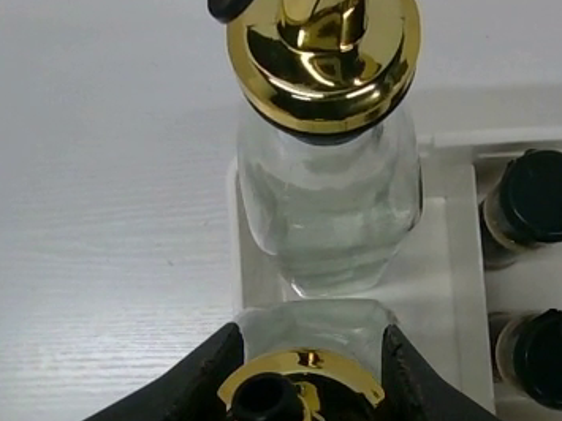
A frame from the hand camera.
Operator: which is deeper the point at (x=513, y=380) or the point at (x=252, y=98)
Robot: point at (x=513, y=380)
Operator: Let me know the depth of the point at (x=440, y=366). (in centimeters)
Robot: 34.7
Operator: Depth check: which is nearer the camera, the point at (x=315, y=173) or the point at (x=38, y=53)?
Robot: point at (x=315, y=173)
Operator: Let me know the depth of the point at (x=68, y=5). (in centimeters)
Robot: 41.3
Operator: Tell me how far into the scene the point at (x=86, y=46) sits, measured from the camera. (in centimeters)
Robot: 40.6
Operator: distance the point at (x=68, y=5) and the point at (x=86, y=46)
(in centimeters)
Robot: 3.0
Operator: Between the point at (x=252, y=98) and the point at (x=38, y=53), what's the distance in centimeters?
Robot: 33.3
